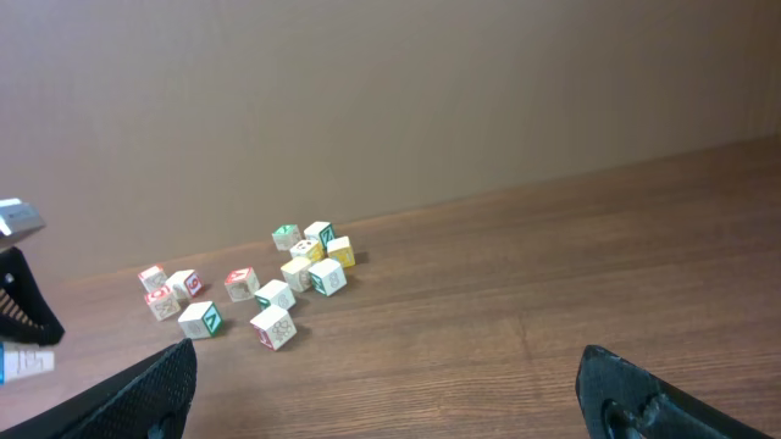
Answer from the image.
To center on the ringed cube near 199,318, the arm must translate left.
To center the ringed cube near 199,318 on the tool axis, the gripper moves 8.2 inches to the left and 8.3 inches down.
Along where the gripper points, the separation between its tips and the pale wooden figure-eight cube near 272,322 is 9.6 inches.
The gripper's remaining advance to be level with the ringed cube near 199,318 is 10.9 inches.
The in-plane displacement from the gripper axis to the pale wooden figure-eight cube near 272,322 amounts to 4.6 inches to the left and 7.4 inches down.
